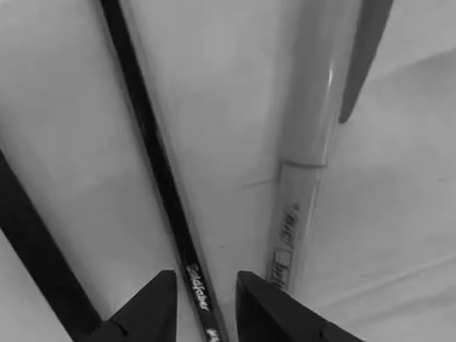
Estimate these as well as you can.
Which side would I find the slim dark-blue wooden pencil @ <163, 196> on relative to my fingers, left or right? left
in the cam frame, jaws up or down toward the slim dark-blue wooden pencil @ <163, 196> up
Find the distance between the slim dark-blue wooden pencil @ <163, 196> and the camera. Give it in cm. about 10.3 cm
